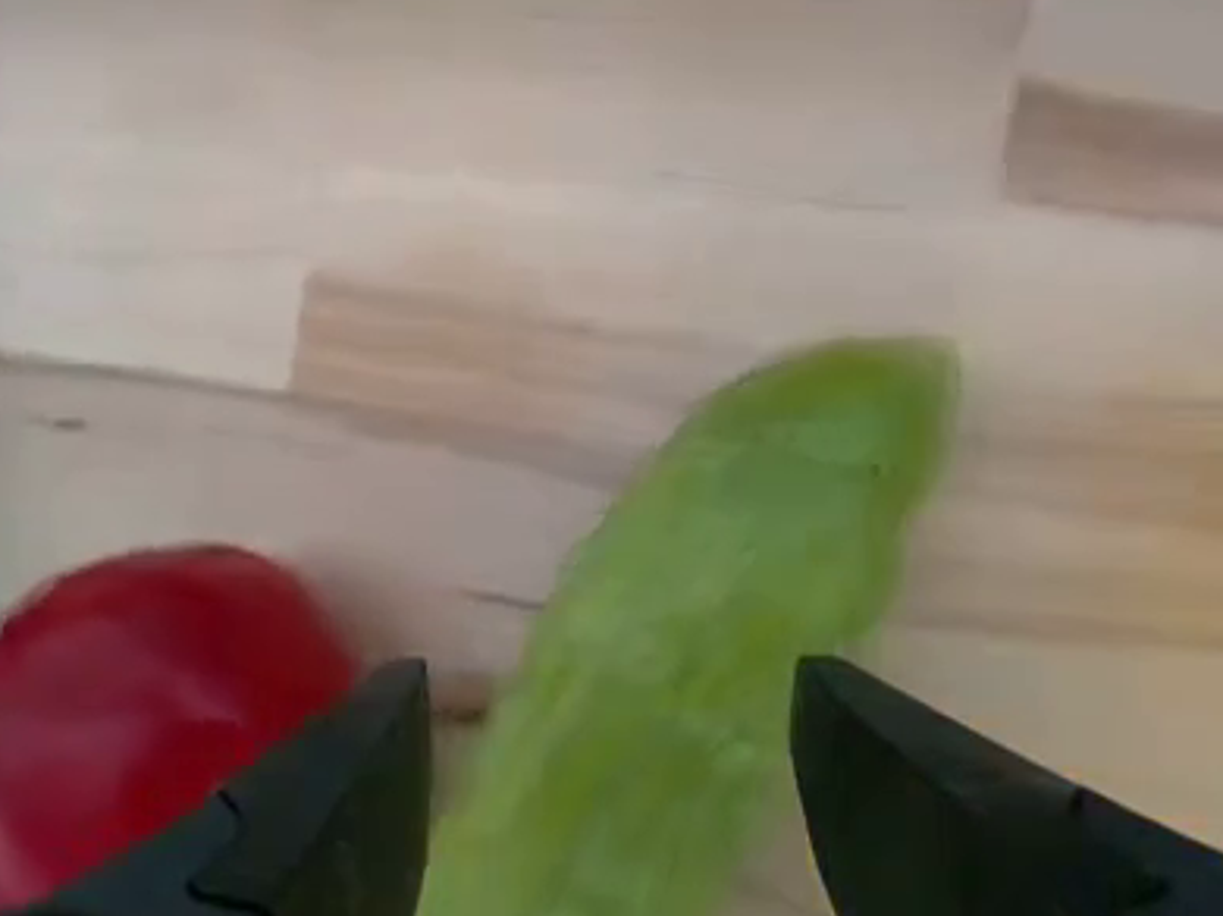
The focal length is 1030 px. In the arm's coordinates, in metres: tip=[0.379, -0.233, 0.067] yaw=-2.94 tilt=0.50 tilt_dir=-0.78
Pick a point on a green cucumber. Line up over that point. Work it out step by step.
Green cucumber: at (678, 716)
Going straight down, the gripper lands at: (661, 675)
Gap right in the image: about 0.002 m
Gap up in the image: about -0.006 m
Image right, in the arm's axes = (cos(yaw), sin(yaw)) = (cos(-2.94), sin(-2.94)) = (-0.980, -0.200)
Image up, in the arm's axes = (-sin(yaw), cos(yaw)) = (0.200, -0.980)
Move = gap right * image right + gap up * image up = 0.002 * (-0.980, -0.200) + (-0.006) * (0.200, -0.980) = (-0.003, 0.005) m
Target = tip + move = (0.379, -0.233) + (-0.003, 0.005) = (0.376, -0.228) m
Length of the move = sqrt((-0.003)^2 + 0.005^2) = 0.006 m
Lined up before the move (within 0.02 m)? 0.006 < 0.02, so yes
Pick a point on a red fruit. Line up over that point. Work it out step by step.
Red fruit: at (133, 732)
Going straight down, the gripper lands at: (661, 675)
Gap right in the image: about -0.073 m
Gap up in the image: about -0.009 m
Image right, in the arm's axes = (cos(yaw), sin(yaw)) = (cos(-2.94), sin(-2.94)) = (-0.980, -0.200)
Image up, in the arm's axes = (-sin(yaw), cos(yaw)) = (0.200, -0.980)
Move = gap right * image right + gap up * image up = -0.073 * (-0.980, -0.200) + (-0.009) * (0.200, -0.980) = (0.070, 0.023) m
Target = tip + move = (0.379, -0.233) + (0.070, 0.023) = (0.449, -0.210) m
Length of the move = sqrt(0.070^2 + 0.023^2) = 0.074 m
Lined up before the move (within 0.02 m)? 0.074 >= 0.02, so no
